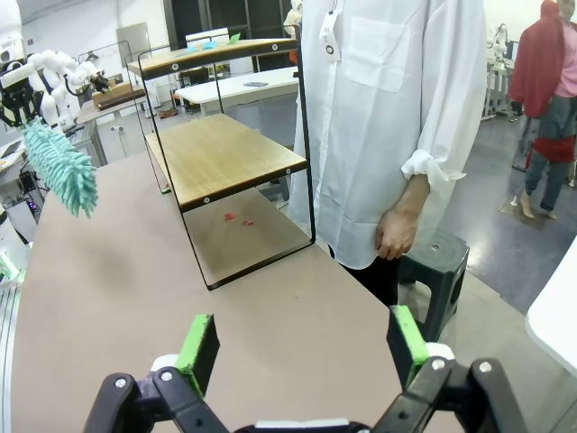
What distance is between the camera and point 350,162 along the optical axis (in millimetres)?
598

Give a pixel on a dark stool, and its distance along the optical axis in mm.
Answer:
(433, 262), 1066 mm

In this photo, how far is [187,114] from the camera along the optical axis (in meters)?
5.053

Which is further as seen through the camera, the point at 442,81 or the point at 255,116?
the point at 255,116

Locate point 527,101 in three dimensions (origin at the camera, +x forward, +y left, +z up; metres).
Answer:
(1.410, -1.369, 0.709)

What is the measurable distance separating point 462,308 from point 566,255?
88.3 centimetres

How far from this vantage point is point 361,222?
0.641 m

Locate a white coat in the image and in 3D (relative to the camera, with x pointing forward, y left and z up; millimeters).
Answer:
(389,117), at (512, -169, 182)

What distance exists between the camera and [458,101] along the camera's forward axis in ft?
1.433

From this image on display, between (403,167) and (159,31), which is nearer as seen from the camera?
(403,167)

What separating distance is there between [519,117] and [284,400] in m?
4.465

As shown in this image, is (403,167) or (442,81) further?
(403,167)

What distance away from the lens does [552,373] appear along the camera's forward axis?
882 millimetres

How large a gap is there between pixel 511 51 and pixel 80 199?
15.025ft

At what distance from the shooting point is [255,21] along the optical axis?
6251 millimetres

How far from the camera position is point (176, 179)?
481 millimetres

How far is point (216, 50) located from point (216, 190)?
187mm

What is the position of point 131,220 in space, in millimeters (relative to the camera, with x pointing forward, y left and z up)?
(708, 374, 11)

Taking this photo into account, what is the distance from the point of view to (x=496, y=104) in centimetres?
335.3
